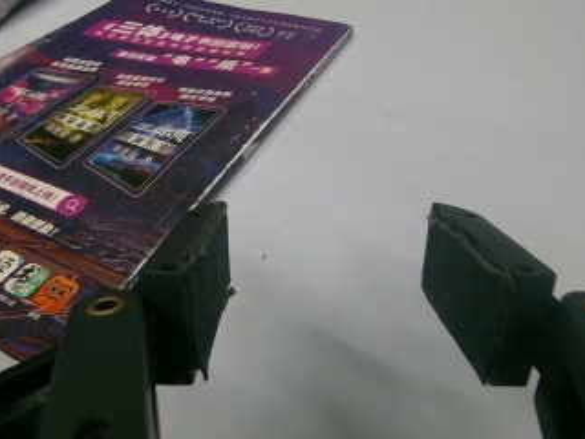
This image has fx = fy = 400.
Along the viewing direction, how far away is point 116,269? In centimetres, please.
14.4 centimetres

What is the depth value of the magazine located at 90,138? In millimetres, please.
198 millimetres

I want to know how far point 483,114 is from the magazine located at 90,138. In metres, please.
0.201 metres

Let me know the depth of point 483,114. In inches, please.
8.1 inches

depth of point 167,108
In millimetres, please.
211 millimetres

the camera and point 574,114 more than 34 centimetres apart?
no

